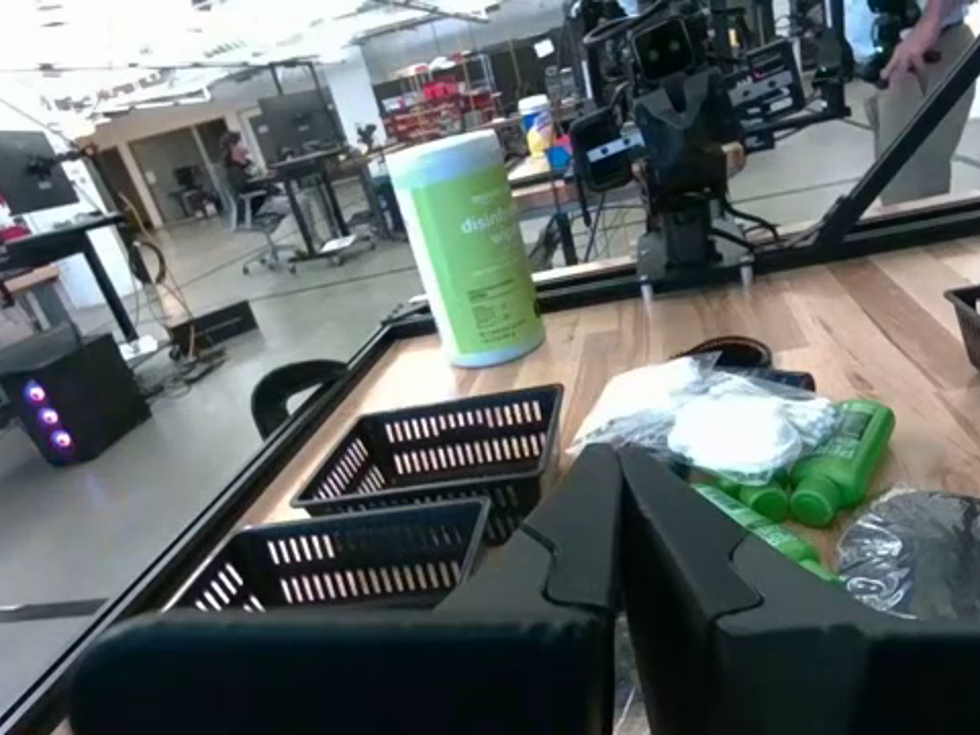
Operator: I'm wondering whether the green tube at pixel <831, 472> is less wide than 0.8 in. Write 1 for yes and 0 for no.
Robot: 0
